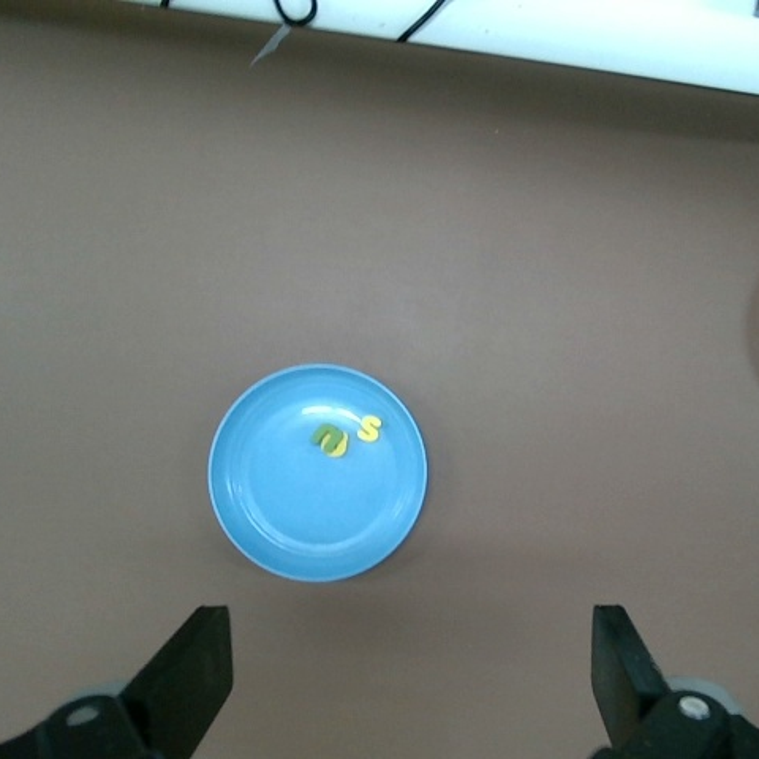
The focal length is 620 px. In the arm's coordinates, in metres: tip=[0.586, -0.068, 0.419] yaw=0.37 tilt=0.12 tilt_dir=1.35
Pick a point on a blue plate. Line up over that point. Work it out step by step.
Blue plate: pixel (315, 514)
Spot straight below the gripper: (414, 457)
Offset right in the image ≈ -0.093 m
Offset up in the image ≈ -0.052 m
Image right, in the arm's axes = (cos(yaw), sin(yaw)) = (cos(0.37), sin(0.37)) = (0.932, 0.362)
Image up, in the arm's axes = (-sin(yaw), cos(yaw)) = (-0.362, 0.932)
Move = offset right * image right + offset up * image up = -0.093 * (0.932, 0.362) + (-0.052) * (-0.362, 0.932) = (-0.068, -0.082) m
Goal = tip + move = (0.586, -0.068) + (-0.068, -0.082) = (0.518, -0.150) m
Length of the move = sqrt((-0.068)^2 + (-0.082)^2) = 0.107 m
Lined up before moving (within 0.02 m)? 0.107 >= 0.02, so no
